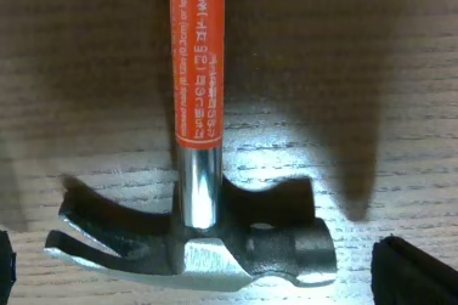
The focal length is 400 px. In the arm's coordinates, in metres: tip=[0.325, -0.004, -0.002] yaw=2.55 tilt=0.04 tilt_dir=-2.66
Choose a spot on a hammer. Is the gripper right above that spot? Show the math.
Hammer: at (229, 241)
Where the gripper would land: (190, 255)
Offset right in the image ≈ 0.009 m
Offset up in the image ≈ 0.007 m
Image right, in the arm's axes = (cos(yaw), sin(yaw)) = (cos(2.55), sin(2.55)) = (-0.830, 0.558)
Image up, in the arm's axes = (-sin(yaw), cos(yaw)) = (-0.558, -0.830)
Move = offset right * image right + offset up * image up = 0.009 * (-0.830, 0.558) + 0.007 * (-0.558, -0.830) = (-0.011, -0.001) m
Target = tip + move = (0.325, -0.004) + (-0.011, -0.001) = (0.314, -0.005) m
Distance to move = sqrt((-0.011)^2 + (-0.001)^2) = 0.011 m
Lined up (within 0.02 m)? 0.011 < 0.02, so yes
